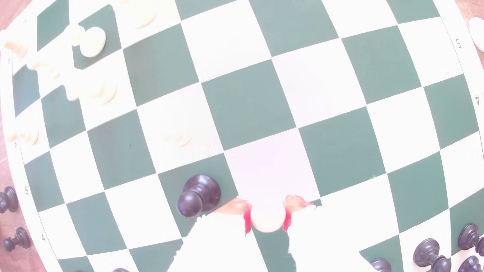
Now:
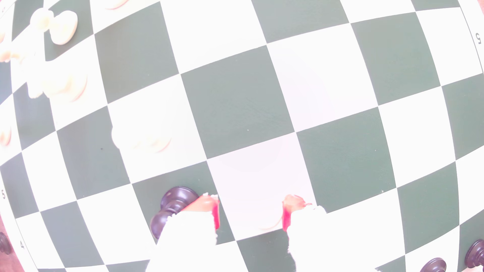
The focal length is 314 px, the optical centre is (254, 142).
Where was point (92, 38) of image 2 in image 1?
[120, 52]
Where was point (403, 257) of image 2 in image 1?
[397, 236]
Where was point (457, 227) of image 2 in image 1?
[447, 210]
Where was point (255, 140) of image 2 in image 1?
[264, 135]
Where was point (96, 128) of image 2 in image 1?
[126, 128]
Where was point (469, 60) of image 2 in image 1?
[450, 62]
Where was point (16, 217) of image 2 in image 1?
[39, 210]
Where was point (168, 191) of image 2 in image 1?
[190, 178]
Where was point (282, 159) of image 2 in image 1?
[286, 151]
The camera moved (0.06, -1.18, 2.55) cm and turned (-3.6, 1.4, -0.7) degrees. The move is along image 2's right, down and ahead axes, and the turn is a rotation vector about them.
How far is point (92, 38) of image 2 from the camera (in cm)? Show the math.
Match in image 1: (120, 52)
Lens distortion: too large to triangulate
Depth by eye ≈ 12.4 cm
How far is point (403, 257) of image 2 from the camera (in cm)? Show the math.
Match in image 1: (397, 236)
Lens distortion: too large to triangulate
Depth by eye ≈ 12.7 cm
